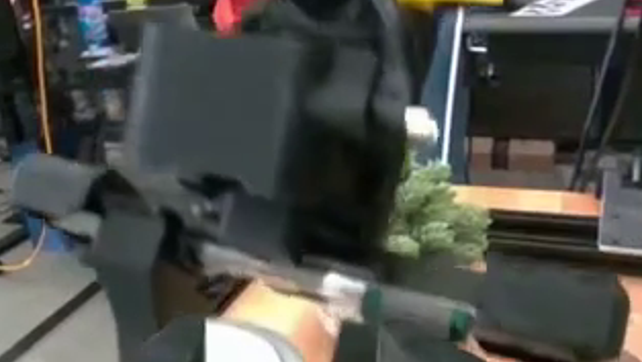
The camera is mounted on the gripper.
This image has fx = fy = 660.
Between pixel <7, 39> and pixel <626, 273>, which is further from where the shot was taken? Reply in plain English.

The farther one is pixel <7, 39>.

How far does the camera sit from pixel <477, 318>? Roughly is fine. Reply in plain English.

I'd say 17 centimetres.

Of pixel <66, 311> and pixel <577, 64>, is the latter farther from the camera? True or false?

False.

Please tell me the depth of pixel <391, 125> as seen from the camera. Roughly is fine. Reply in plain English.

15 centimetres.

